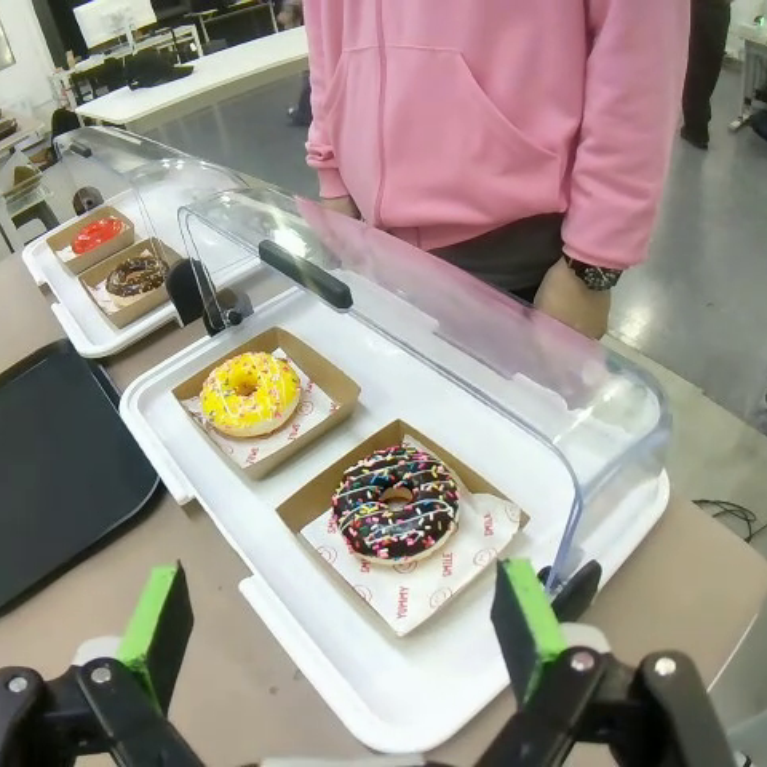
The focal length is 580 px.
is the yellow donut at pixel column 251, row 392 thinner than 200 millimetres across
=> yes
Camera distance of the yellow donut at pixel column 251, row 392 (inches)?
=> 21.1 inches
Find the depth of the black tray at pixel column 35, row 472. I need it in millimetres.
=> 556 millimetres
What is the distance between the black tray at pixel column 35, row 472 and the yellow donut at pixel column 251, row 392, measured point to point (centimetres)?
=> 25.1 centimetres
